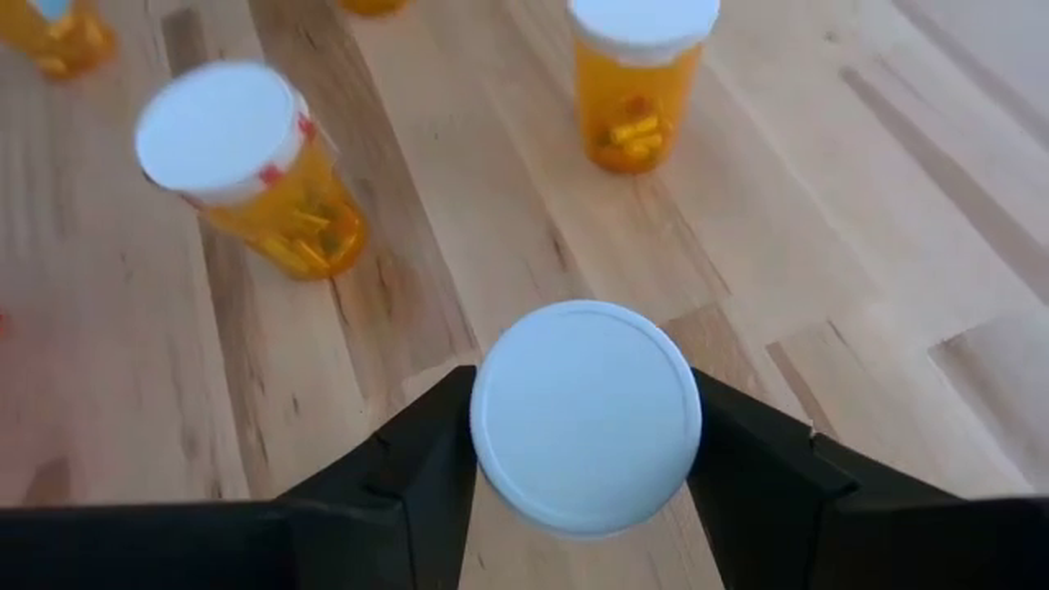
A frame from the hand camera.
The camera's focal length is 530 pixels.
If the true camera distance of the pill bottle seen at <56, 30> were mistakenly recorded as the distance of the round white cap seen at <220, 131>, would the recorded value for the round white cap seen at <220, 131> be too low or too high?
too high

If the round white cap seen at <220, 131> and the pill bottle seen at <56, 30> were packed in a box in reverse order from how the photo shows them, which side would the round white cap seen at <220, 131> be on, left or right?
left

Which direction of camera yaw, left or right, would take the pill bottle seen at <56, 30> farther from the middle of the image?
right

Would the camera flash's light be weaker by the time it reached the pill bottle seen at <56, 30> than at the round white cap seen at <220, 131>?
yes

